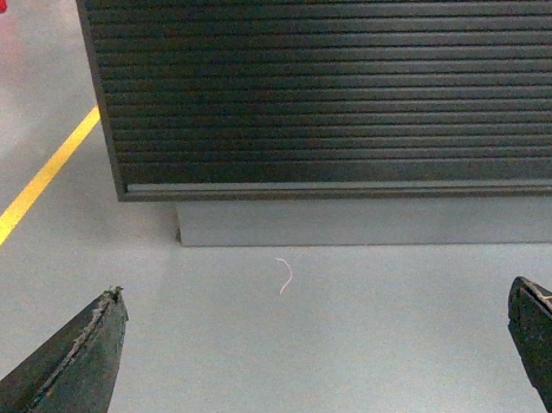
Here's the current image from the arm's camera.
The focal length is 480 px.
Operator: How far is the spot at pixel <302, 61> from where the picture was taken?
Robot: The spot at pixel <302, 61> sits about 767 mm away.
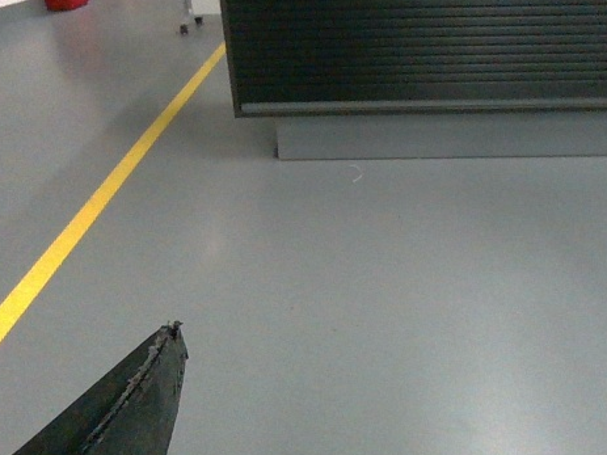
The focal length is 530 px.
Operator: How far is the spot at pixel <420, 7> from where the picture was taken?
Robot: The spot at pixel <420, 7> sits about 1198 mm away.
